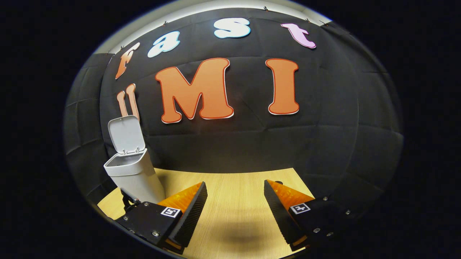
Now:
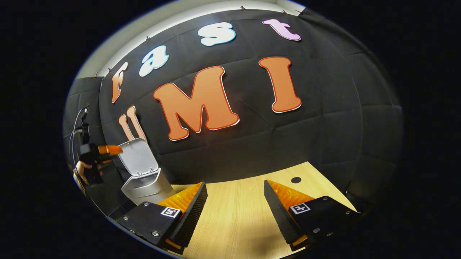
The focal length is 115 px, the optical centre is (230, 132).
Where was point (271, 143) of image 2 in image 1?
[259, 143]
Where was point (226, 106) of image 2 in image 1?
[223, 98]
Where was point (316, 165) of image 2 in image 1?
[300, 173]
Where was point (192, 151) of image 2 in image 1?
[180, 138]
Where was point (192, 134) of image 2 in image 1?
[185, 120]
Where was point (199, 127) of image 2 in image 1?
[192, 113]
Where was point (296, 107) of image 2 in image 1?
[293, 112]
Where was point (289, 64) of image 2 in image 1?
[296, 69]
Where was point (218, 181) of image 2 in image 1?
[201, 172]
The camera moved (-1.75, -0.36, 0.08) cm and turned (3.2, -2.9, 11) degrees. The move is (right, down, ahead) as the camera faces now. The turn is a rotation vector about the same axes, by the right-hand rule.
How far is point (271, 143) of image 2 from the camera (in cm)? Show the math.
In image 1: (259, 143)
Lens distortion: small
Corrected for the turn = (259, 143) rotated by (-3.2, 2.9, -11) degrees = (268, 143)
Disparity in x = 268 - 271 = -3 px, too small to triangulate
Depth by eye ≈ 54.9 cm
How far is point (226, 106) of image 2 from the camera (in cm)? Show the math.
In image 1: (223, 98)
Lens distortion: too large to triangulate
Depth by eye ≈ 50.2 cm
